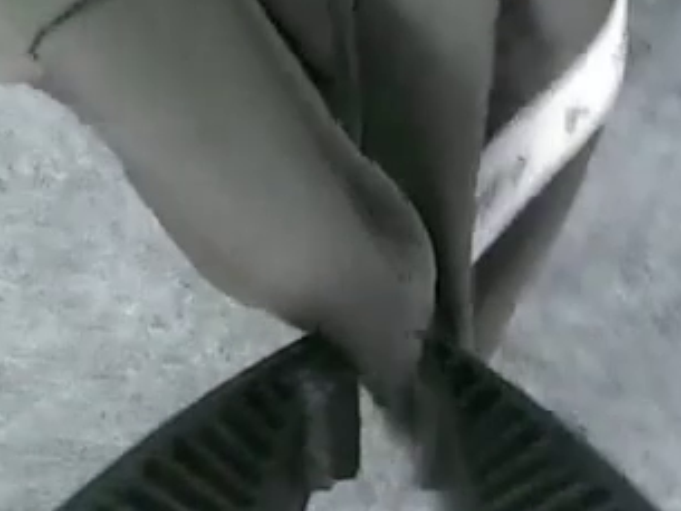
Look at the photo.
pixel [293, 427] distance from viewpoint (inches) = 4.6
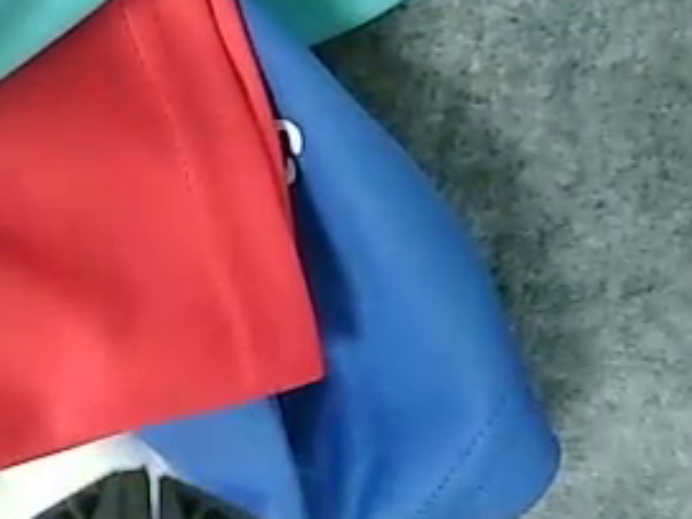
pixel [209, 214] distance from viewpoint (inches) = 8.6
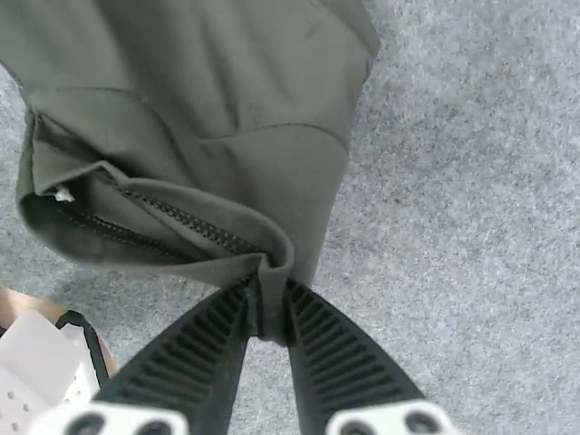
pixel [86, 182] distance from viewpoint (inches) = 7.2
